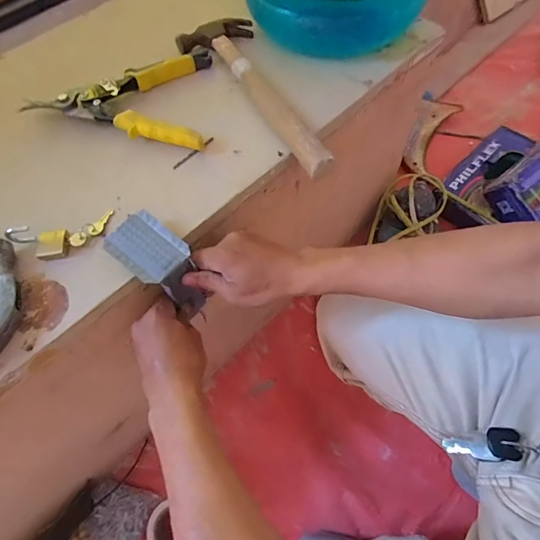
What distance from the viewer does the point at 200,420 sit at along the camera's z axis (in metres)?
0.319

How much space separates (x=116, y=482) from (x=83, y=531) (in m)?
0.081

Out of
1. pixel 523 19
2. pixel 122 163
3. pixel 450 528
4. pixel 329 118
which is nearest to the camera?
pixel 122 163

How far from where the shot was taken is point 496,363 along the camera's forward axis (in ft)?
1.355

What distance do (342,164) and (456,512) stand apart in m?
0.569

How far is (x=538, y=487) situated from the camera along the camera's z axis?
1.122 feet

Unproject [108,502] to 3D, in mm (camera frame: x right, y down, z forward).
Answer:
(-257, 370, 611)

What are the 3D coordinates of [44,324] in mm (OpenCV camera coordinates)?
(-211, 51, 360)

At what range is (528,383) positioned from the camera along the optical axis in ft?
1.297

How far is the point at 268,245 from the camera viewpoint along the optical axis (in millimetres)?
408

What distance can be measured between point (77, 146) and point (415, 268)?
39.6 centimetres

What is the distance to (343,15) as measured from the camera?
467 millimetres

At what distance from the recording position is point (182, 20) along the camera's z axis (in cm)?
64.9

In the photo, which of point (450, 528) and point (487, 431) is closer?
point (487, 431)

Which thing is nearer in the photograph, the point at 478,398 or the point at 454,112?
the point at 478,398

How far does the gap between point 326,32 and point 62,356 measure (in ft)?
1.588

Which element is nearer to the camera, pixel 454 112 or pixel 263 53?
pixel 263 53

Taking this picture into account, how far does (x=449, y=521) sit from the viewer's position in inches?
23.55

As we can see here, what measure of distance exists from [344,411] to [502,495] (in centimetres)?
35.2

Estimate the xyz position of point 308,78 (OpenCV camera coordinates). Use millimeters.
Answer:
(51, -256, 515)

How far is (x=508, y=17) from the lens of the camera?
121.1cm

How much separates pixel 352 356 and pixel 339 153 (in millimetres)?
283

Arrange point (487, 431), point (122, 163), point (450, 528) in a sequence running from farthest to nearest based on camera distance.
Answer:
point (450, 528)
point (122, 163)
point (487, 431)
